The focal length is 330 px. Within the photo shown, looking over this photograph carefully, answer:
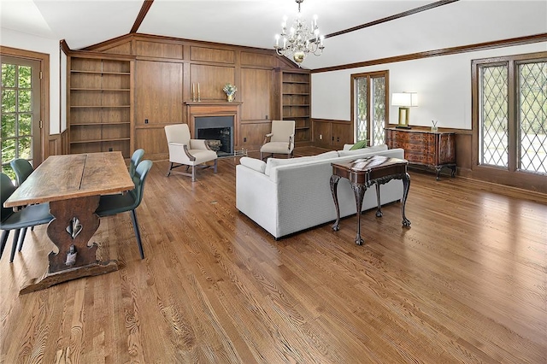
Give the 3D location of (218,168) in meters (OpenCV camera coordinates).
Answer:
(-1.10, -0.26, 6.62)

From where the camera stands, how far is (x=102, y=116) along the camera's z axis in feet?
22.5

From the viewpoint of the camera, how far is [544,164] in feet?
15.7

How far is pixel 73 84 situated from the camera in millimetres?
6418

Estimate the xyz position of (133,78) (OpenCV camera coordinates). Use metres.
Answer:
(-2.90, -2.15, 6.89)

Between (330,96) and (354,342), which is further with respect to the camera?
(330,96)

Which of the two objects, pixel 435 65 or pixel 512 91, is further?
pixel 435 65

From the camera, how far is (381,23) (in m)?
5.83

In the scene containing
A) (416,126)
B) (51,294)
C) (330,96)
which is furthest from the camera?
(330,96)

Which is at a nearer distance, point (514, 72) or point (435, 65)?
point (514, 72)

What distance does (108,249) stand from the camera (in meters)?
2.97

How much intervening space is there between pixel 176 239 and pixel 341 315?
1.81 metres

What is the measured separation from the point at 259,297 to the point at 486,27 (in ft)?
17.0

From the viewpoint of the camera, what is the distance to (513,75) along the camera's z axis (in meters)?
4.95

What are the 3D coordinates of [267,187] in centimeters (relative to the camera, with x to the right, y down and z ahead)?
(-6, 5, 323)

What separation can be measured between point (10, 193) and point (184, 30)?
200 inches

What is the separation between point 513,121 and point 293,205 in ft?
13.3

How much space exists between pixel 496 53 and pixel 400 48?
1710 mm

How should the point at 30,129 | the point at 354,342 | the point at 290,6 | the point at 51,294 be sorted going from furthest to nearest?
the point at 290,6
the point at 30,129
the point at 51,294
the point at 354,342

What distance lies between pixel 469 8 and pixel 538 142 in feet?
7.05

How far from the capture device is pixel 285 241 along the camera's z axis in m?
3.16

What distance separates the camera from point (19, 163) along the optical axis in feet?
9.94

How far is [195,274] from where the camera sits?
99.2 inches
